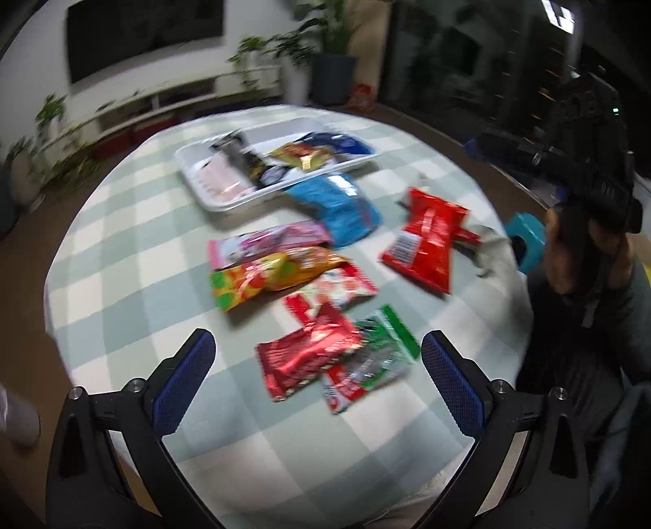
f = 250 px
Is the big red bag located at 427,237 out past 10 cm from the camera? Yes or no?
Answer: yes
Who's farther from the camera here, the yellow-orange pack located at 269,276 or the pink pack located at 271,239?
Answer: The pink pack, it's more distant.
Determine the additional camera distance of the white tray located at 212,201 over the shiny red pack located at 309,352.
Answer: That's about 8.0 cm.
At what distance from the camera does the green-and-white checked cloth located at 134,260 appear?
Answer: The camera is 23.0 cm from the green-and-white checked cloth located at 134,260.
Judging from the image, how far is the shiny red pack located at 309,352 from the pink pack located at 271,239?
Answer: Roughly 11.8 cm.
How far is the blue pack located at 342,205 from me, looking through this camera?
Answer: The camera is 26.5 cm from the blue pack located at 342,205.
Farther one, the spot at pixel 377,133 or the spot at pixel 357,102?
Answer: The farther one is the spot at pixel 357,102.
